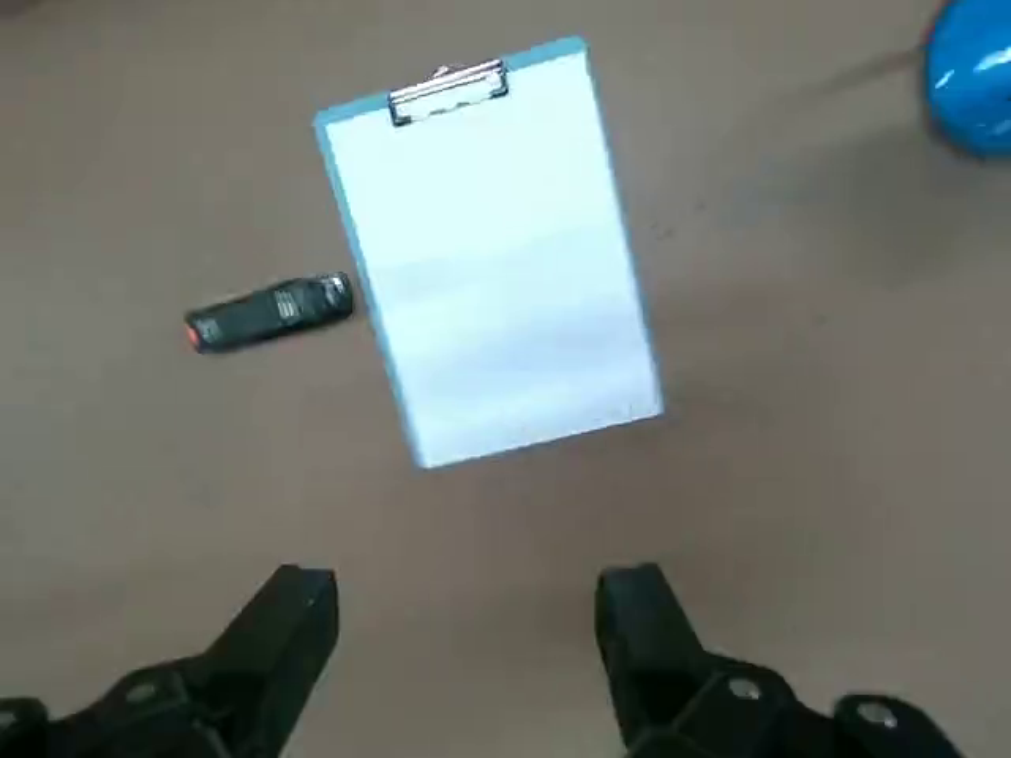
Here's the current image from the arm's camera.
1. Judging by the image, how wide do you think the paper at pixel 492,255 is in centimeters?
22.1 cm
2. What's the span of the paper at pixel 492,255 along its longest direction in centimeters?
31.1 cm
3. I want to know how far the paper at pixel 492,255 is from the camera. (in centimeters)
50.0 cm
